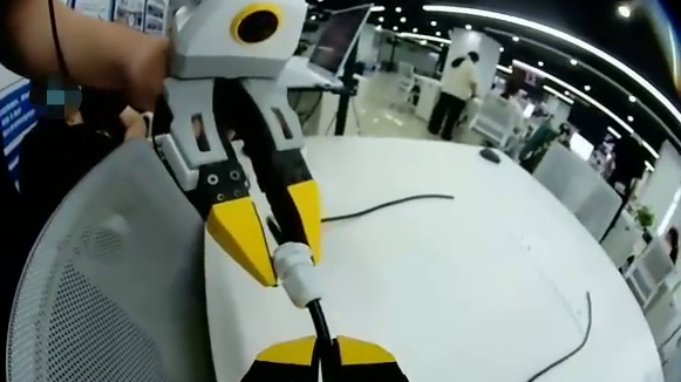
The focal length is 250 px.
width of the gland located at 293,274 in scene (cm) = 2
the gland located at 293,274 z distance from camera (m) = 0.12
